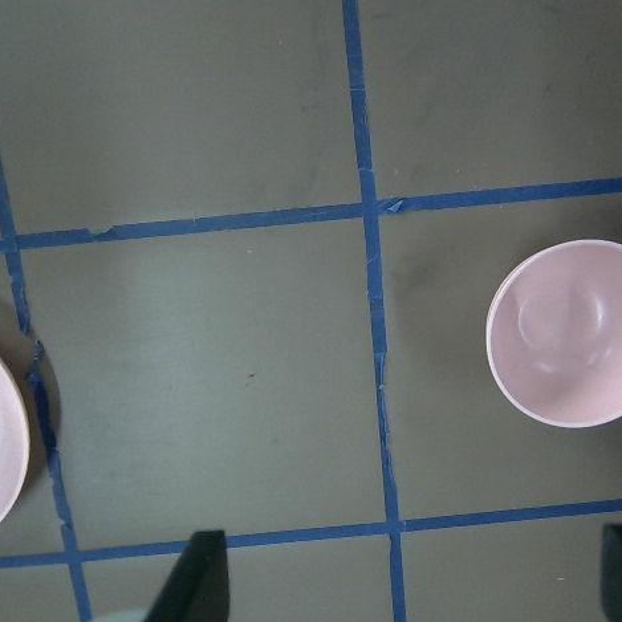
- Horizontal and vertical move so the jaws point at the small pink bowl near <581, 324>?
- right by 134 millimeters and up by 28 millimeters
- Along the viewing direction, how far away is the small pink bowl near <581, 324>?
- 422 millimeters
